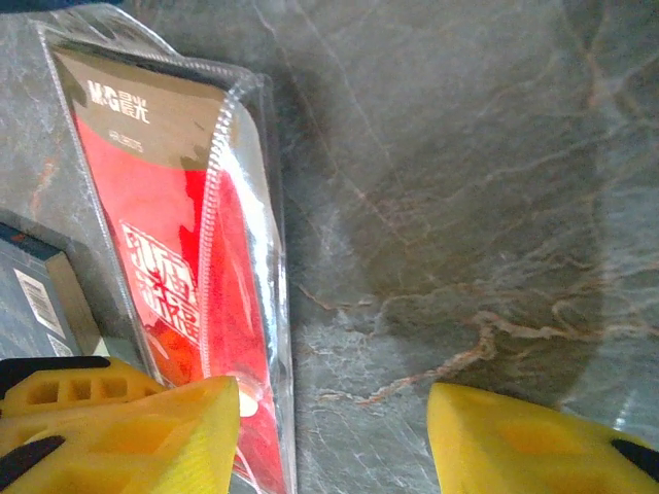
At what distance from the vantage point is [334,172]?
7.8cm

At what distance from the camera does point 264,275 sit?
9.5 cm

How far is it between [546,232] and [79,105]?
11.4 centimetres

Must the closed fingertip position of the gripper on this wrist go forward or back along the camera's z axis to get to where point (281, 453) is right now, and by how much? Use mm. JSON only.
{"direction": "forward", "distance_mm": 43}

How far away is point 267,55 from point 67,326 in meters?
0.18

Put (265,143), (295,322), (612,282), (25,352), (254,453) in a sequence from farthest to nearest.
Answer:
(25,352)
(254,453)
(295,322)
(265,143)
(612,282)

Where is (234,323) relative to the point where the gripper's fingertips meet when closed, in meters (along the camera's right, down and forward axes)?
(-0.027, -0.014, 0.013)

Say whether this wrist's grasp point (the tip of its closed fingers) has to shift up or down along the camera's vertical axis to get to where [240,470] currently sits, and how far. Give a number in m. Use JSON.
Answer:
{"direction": "down", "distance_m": 0.060}

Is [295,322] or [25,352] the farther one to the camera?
[25,352]

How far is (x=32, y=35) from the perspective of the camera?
115mm

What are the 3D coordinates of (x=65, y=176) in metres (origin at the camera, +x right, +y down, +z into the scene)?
(-0.096, -0.024, 0.143)

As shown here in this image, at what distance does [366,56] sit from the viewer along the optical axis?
65 millimetres

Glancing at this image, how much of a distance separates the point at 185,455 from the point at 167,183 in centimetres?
6.1

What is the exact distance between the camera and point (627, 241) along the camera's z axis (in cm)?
5.6

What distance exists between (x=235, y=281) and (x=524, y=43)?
0.251ft

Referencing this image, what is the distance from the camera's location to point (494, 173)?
62 mm

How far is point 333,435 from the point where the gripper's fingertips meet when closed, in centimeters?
3.7

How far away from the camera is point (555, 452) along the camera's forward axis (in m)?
0.06

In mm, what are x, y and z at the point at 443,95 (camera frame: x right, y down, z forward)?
(17, -23, 61)

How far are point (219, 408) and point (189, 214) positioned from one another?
45mm

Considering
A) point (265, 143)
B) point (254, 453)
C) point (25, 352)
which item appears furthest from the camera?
point (25, 352)

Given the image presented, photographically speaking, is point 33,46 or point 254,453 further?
point 254,453

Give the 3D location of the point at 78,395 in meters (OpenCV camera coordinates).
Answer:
(-0.103, 0.061, 0.160)

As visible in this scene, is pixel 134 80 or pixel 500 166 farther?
pixel 134 80

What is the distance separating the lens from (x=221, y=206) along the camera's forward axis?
8.8 cm

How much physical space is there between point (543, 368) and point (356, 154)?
0.169ft

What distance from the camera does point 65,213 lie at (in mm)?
158
